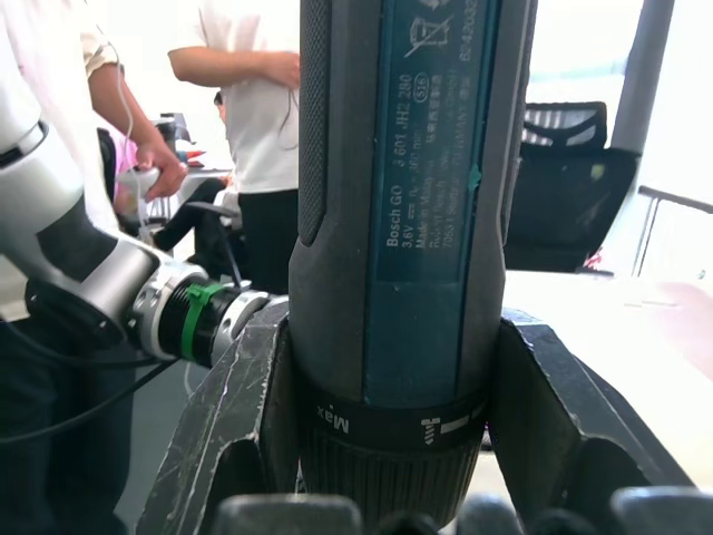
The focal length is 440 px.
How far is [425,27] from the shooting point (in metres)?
0.057

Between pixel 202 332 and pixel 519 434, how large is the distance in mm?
235

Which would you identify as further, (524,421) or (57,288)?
(57,288)

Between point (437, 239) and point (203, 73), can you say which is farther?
point (203, 73)

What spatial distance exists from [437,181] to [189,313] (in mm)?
247

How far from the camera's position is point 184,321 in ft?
0.903

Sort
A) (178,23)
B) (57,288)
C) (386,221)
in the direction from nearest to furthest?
(386,221)
(57,288)
(178,23)

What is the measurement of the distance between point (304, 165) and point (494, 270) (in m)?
0.034

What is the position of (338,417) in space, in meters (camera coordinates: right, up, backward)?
(-0.004, -0.026, -0.074)

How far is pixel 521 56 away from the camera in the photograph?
60 millimetres

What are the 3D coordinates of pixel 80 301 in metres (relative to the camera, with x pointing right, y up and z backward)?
(-0.174, -0.024, -0.272)

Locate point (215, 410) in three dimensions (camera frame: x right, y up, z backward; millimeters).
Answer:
(-20, -21, -61)

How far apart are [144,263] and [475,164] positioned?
281mm

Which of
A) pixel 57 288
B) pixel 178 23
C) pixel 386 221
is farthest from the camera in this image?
pixel 178 23

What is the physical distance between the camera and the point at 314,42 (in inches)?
2.46

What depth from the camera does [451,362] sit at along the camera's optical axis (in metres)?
0.070

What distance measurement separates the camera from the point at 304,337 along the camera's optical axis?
0.243ft

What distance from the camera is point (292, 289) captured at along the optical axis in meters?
0.076

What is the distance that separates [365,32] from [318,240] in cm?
3.0

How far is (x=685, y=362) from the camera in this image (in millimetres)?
432

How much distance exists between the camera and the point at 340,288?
2.63 inches

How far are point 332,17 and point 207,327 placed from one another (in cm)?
23.9

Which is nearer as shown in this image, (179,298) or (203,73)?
(179,298)
